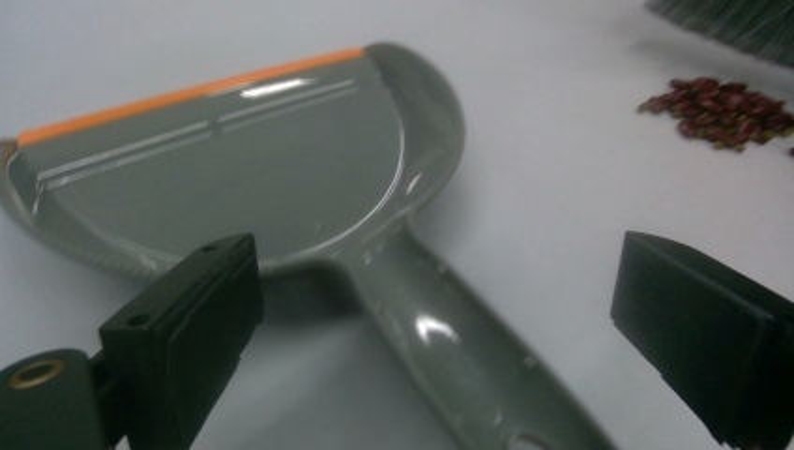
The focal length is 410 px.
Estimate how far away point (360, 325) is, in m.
0.14
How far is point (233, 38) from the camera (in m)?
0.26
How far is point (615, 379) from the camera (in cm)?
13.9
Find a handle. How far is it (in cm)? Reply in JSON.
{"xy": [390, 267], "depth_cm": 15.7}
